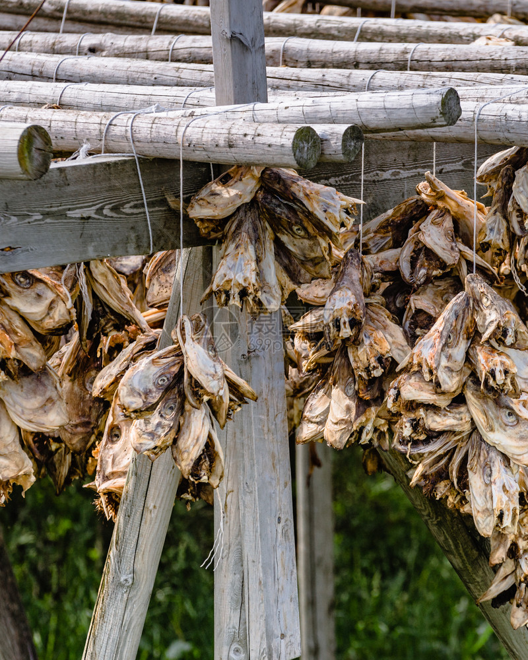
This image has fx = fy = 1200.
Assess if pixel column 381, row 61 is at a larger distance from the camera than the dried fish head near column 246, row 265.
yes
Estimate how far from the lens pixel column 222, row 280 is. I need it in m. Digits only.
2.65
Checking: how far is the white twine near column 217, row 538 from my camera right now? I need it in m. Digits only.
2.99
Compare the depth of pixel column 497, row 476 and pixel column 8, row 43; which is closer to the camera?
pixel column 497, row 476
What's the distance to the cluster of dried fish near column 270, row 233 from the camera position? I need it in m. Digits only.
2.71
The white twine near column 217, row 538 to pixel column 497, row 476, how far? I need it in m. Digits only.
0.75
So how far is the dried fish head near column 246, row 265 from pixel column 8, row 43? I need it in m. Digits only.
1.66
